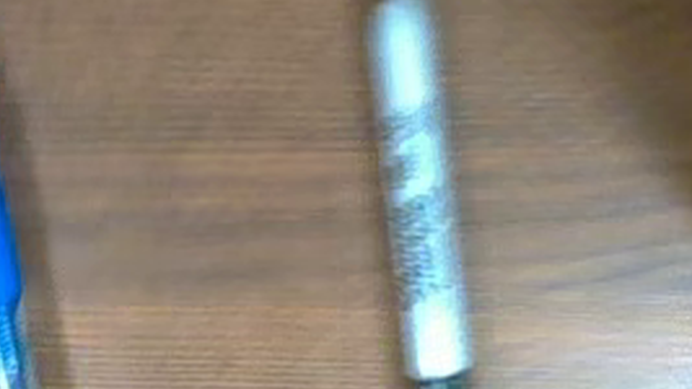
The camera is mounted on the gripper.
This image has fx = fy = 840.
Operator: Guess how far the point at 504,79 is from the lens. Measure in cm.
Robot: 19.2
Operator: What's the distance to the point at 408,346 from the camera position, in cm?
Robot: 19.6
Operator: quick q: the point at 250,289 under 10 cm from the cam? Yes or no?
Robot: No
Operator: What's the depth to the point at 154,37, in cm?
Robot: 18.4
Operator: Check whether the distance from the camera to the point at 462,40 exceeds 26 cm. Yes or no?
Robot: No
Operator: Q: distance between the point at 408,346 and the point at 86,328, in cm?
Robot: 7.4
